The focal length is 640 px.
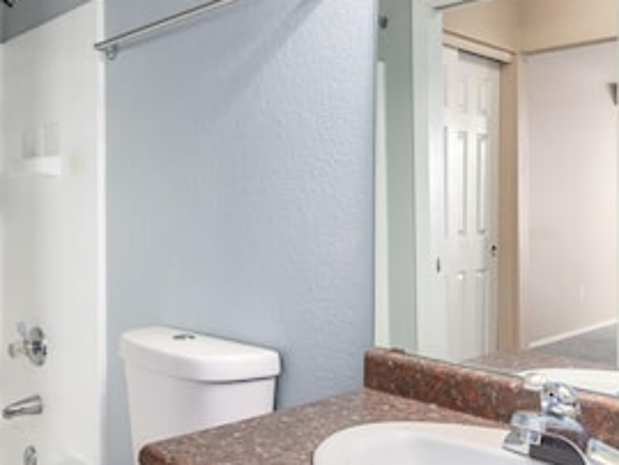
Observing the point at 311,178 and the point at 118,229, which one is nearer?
the point at 311,178

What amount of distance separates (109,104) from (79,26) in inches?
12.8

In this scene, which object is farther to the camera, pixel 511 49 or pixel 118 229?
pixel 118 229

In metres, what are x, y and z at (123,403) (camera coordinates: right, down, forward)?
(-0.56, 0.51, 1.86)

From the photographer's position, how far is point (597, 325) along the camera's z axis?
1082 mm

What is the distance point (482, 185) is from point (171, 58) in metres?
0.88

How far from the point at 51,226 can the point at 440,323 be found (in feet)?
4.68

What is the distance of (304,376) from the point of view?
1399 millimetres

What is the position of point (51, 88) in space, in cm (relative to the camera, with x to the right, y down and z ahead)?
(-91, -51, 209)

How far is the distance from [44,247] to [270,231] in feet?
3.58

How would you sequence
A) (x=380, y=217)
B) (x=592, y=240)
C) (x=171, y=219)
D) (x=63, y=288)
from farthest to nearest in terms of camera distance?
(x=63, y=288), (x=171, y=219), (x=380, y=217), (x=592, y=240)

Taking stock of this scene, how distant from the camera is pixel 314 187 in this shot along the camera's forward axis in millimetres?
1373

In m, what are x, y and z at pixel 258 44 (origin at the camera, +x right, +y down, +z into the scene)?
(-0.12, -0.43, 1.45)

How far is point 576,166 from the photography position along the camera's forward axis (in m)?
1.10

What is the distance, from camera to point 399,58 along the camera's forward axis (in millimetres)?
1262

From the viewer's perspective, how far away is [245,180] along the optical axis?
1497 mm

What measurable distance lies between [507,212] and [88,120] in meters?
1.29

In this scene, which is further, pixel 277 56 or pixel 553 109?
pixel 277 56

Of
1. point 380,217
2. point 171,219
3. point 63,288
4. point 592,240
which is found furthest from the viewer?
point 63,288

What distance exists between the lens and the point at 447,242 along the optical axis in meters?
1.25

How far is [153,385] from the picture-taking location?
4.83 ft

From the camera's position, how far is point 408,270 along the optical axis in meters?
1.27

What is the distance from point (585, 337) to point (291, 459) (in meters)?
0.51
